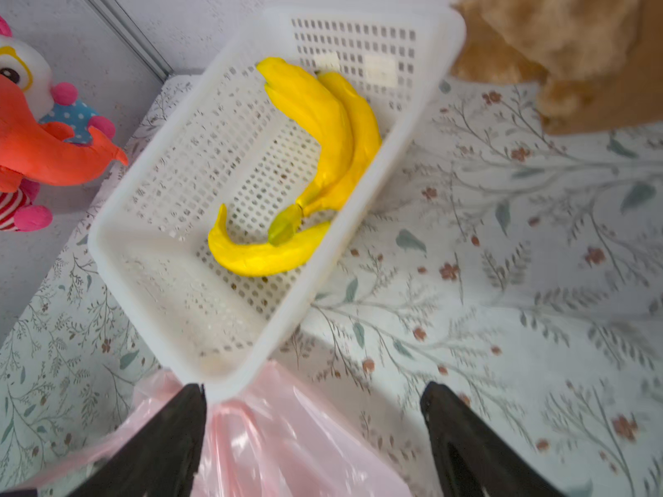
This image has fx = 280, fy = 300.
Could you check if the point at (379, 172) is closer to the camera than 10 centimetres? No.
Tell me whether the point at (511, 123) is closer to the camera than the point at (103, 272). No.
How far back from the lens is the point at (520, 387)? Approx. 22.4 centimetres.
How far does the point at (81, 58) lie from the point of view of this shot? Approx. 47.9 centimetres.
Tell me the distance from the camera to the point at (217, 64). Approx. 31.9 centimetres.
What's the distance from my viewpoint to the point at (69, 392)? Approx. 35.7 centimetres.
